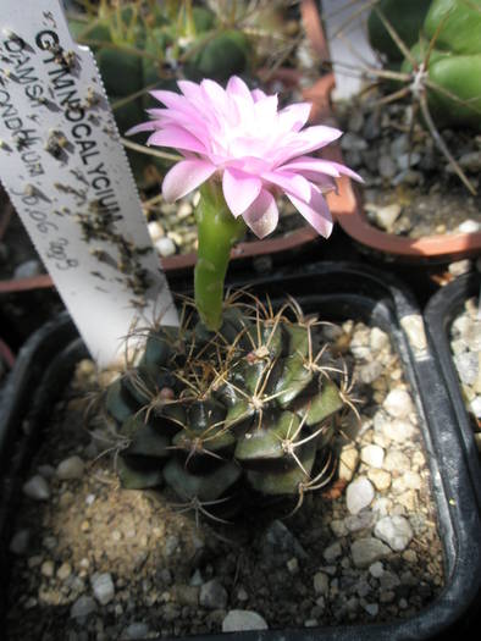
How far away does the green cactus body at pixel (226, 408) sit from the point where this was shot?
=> 18.8cm
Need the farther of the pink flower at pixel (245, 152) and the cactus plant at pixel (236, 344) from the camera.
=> The cactus plant
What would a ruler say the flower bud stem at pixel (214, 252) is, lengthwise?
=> 2.7cm
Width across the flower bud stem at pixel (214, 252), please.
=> 0.6cm
